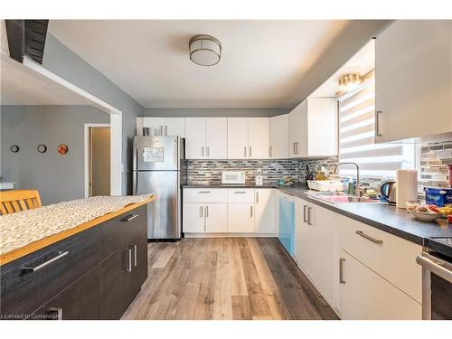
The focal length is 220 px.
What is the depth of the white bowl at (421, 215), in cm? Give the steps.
Edge pixels: (408, 213), (440, 216)
Actual span: about 16.0 cm
Span in pixels = sqrt((440 - 408)^2 + (216 - 213)^2) = 32 px
Depth = focal length * actual span / span in pixels = 220 * 16.0 / 32 = 110.0 cm
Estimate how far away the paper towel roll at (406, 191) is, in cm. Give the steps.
Edge pixels: (405, 169), (405, 208)
Actual span: about 26.0 cm
Span in pixels = 208 - 169 = 39 px
Depth = focal length * actual span / span in pixels = 220 * 26.0 / 39 = 146.7 cm
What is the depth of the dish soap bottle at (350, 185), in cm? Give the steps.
Edge pixels: (351, 177), (351, 195)
Actual span: about 18.1 cm
Span in pixels = 195 - 177 = 18 px
Depth = focal length * actual span / span in pixels = 220 * 18.1 / 18 = 221.2 cm
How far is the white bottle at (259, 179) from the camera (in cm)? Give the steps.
Edge pixels: (259, 172), (258, 186)
Actual span: about 26.1 cm
Span in pixels = sqrt((259 - 258)^2 + (186 - 172)^2) = 14 px
Depth = focal length * actual span / span in pixels = 220 * 26.1 / 14 = 410.1 cm
